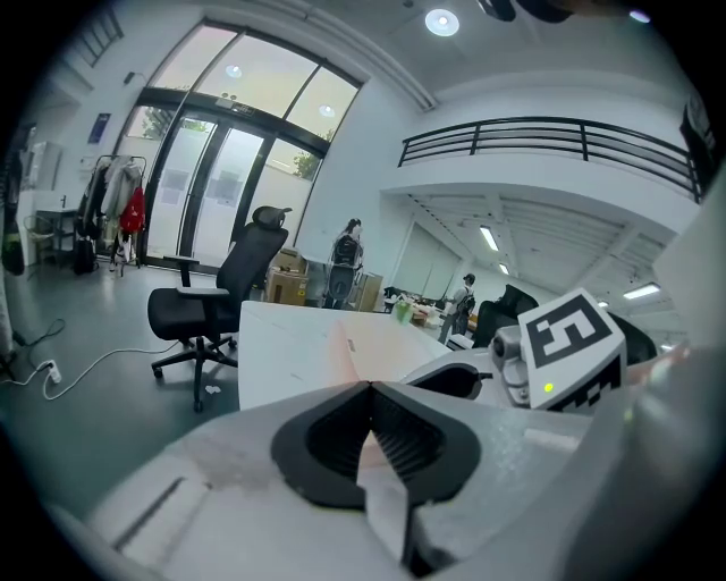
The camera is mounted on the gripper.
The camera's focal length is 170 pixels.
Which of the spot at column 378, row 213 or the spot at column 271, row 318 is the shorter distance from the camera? In the comparison between the spot at column 378, row 213 and the spot at column 271, row 318, the closer to the camera is the spot at column 271, row 318.
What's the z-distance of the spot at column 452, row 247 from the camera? Seen from the camera, the spot at column 452, row 247 lies at a depth of 4.90 m.
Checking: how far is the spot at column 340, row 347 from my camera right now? The estimated depth of the spot at column 340, row 347 from the camera is 0.41 m.
